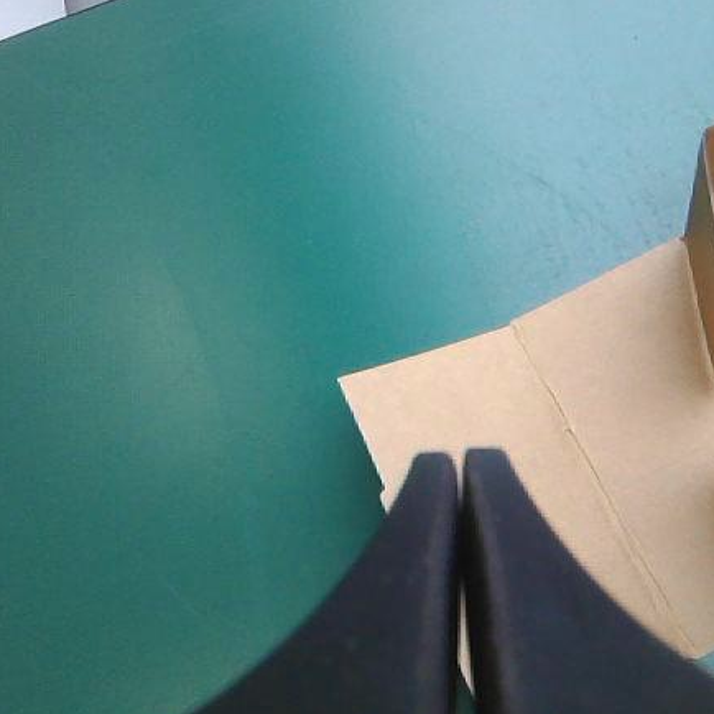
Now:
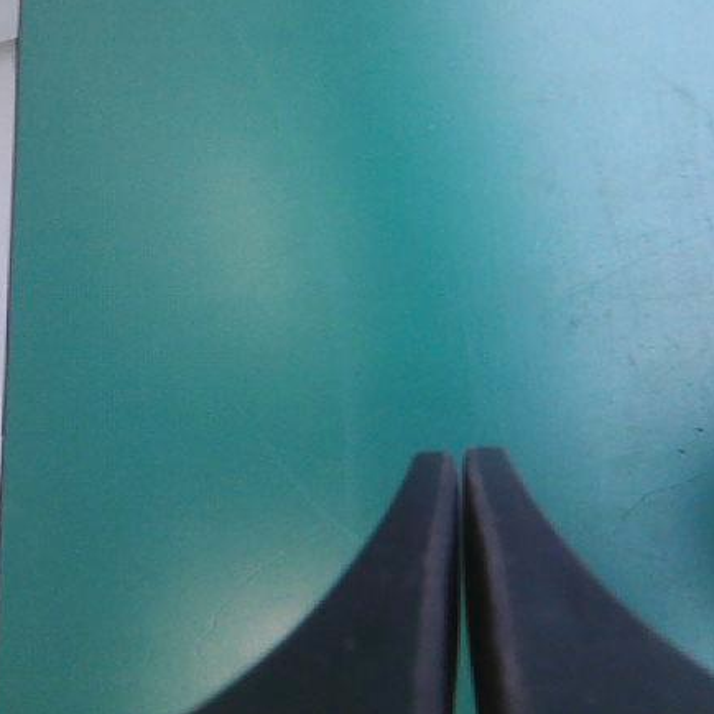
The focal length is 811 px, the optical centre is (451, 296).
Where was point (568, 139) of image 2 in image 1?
[440, 236]
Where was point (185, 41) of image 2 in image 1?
[62, 186]
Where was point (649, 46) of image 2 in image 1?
[504, 142]
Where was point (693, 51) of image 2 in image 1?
[545, 142]
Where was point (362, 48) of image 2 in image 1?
[236, 173]
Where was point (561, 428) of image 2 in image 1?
hidden
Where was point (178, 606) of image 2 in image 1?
out of view
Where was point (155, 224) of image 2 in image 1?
[42, 371]
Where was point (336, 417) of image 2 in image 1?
[239, 544]
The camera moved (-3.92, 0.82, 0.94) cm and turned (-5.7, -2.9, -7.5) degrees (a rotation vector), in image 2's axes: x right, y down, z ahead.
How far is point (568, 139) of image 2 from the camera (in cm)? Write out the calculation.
Match in image 1: (440, 236)
Lens distortion: small
Corrected for the turn = (440, 236) rotated by (5.7, 2.9, 7.5) degrees = (494, 156)
Shift in x = 494 - 568 = -74 px
Pixels from centre = 494 - 451 = 43 px
Depth = (focal length * move right - pixels from centre * move ahead) / shift = (811 * (-3.92) - 43 * 0.94) / (-74) = (-3179.12 - 40.42) / (-74) = -3219.54 / (-74) = 43.5 cm
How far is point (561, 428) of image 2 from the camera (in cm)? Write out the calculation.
Match in image 1: hidden, so can't triangulate
Estimated depth: about 39.7 cm
